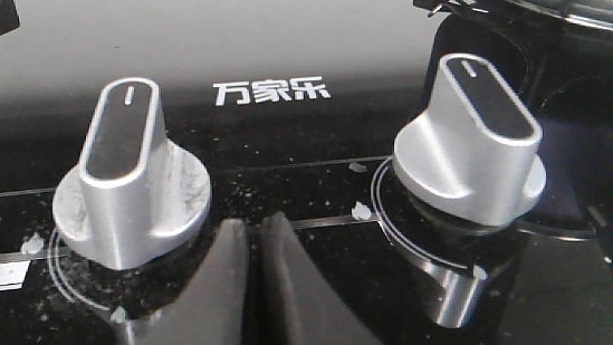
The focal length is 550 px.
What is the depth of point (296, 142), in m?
0.207
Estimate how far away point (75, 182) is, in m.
0.154
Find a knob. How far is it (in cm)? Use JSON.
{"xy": [133, 200], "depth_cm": 12.9}
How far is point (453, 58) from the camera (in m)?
0.170
